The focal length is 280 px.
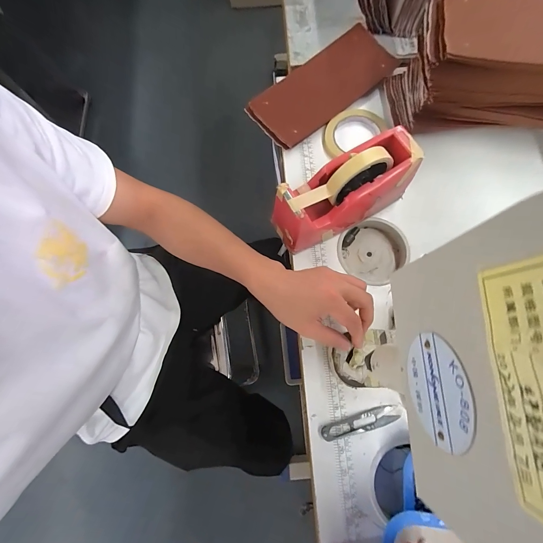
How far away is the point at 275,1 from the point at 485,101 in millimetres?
1406

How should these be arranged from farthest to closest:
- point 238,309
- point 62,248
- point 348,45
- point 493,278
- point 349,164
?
point 238,309, point 348,45, point 349,164, point 62,248, point 493,278

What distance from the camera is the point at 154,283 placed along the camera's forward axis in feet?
1.689

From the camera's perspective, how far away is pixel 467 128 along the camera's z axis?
43.3cm

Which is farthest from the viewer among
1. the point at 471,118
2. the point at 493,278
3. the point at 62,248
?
the point at 471,118

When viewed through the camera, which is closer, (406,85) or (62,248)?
(62,248)

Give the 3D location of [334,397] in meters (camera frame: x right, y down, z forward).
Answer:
(0.085, 0.171, 0.373)

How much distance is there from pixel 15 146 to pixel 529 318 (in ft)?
1.140

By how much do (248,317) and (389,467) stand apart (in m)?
0.747

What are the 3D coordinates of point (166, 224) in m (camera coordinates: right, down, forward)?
(-0.147, -0.066, 0.386)

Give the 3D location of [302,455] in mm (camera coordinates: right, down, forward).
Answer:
(106, 631, 941)

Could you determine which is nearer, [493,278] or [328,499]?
[493,278]

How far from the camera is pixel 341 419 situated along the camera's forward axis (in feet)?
1.194

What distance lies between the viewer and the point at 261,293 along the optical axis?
1.140ft

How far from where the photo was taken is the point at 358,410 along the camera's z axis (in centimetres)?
36.7

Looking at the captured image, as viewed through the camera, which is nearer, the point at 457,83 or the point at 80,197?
the point at 80,197

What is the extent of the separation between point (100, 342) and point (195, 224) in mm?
187

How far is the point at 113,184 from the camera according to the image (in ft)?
1.092

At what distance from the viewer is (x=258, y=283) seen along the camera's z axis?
1.135 ft

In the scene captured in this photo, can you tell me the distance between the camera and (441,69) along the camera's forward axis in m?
0.352

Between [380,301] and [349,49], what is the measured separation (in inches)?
17.18

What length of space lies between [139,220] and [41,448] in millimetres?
274

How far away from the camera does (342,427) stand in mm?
360
